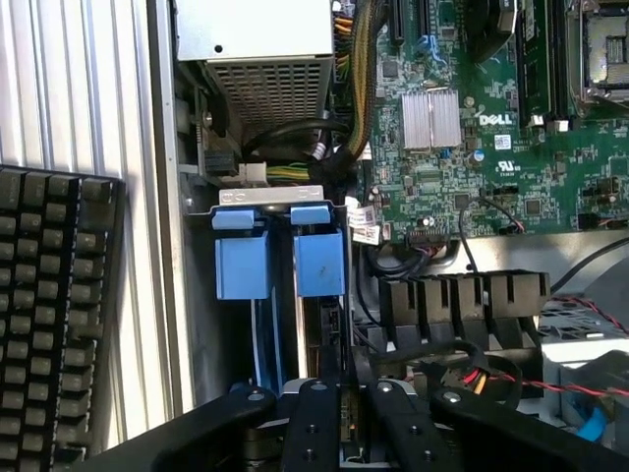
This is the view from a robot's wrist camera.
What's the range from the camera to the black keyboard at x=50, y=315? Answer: 11.3in
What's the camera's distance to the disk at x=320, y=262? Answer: 6.6in
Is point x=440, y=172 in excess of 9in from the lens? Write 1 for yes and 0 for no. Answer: 1
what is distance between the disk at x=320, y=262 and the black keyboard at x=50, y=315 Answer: 9.3in
